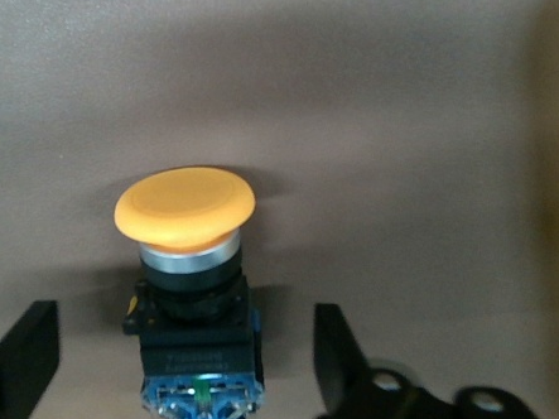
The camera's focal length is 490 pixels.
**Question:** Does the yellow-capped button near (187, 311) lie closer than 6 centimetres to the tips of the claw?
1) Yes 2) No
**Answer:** 1) Yes

